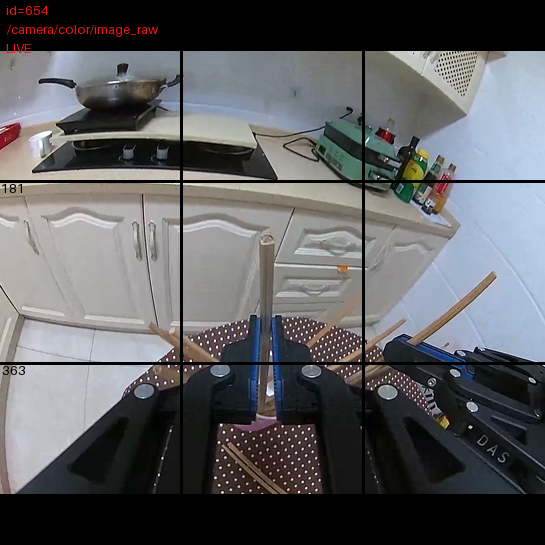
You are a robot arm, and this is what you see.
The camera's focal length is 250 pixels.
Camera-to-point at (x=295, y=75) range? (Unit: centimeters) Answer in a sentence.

Looking through the camera, the point at (x=295, y=75) is about 78.5 cm away.

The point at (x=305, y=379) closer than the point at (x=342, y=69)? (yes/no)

yes

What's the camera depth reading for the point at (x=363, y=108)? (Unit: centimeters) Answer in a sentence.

From where the picture was taken, the point at (x=363, y=108) is about 92.4 cm away.

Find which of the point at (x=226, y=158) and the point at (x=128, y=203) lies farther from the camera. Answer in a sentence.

Of the point at (x=226, y=158) and the point at (x=128, y=203), the one with the larger depth is the point at (x=226, y=158).

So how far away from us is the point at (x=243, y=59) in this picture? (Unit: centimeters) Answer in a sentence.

Looking through the camera, the point at (x=243, y=59) is about 70.0 cm away.

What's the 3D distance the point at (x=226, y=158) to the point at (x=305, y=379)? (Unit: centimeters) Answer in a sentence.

Measured in 3D, the distance from the point at (x=226, y=158) to the point at (x=305, y=379) is 70.5 cm.

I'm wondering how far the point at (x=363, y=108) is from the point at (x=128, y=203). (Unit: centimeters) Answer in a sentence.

The point at (x=128, y=203) and the point at (x=363, y=108) are 108.6 cm apart.

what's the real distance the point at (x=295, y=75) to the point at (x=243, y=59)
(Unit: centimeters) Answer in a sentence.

The distance from the point at (x=295, y=75) to the point at (x=243, y=59) is 22.8 cm.

